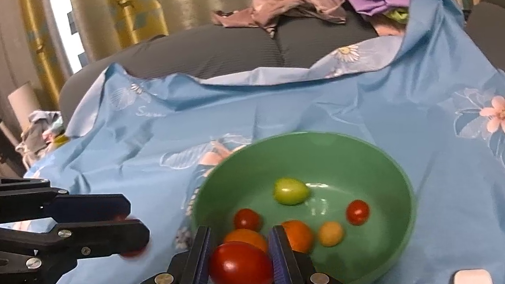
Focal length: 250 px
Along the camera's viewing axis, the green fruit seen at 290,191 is eleven inches out.
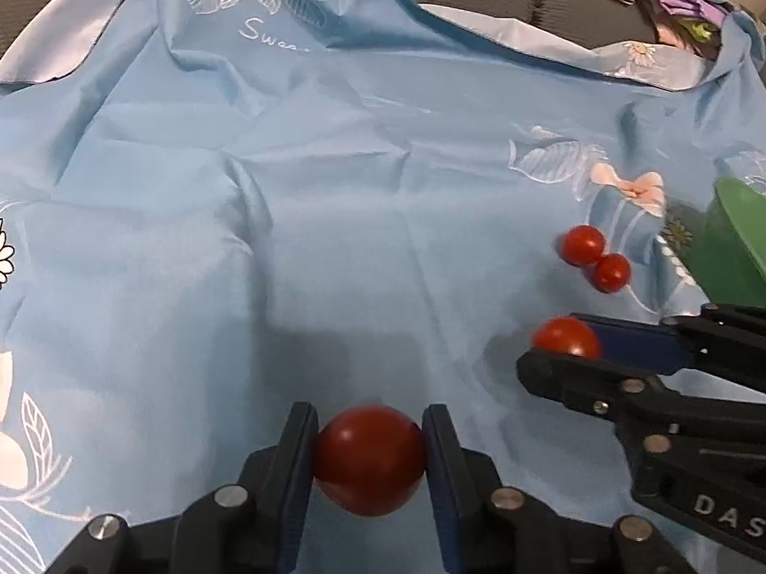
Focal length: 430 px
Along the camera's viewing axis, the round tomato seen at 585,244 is ten inches out.
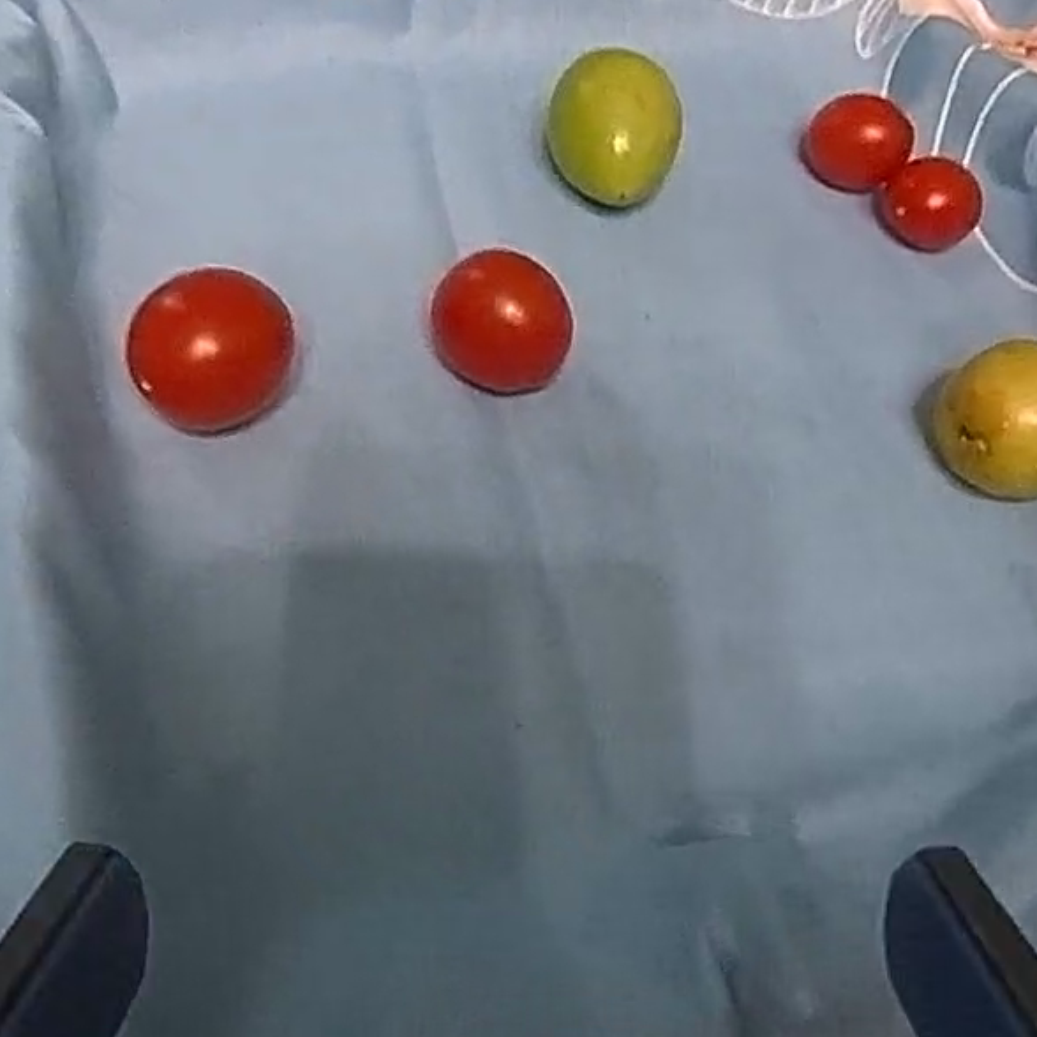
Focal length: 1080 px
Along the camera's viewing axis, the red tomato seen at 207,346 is seven inches out.
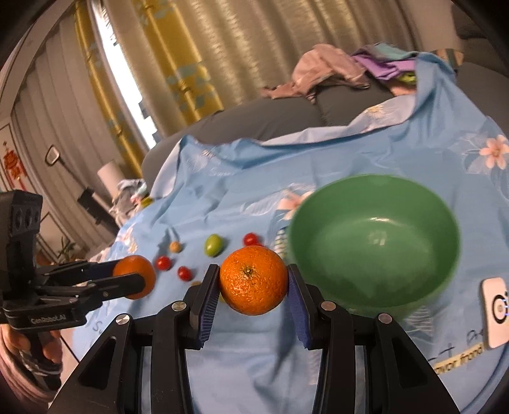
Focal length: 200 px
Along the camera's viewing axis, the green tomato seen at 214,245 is fourteen inches out.
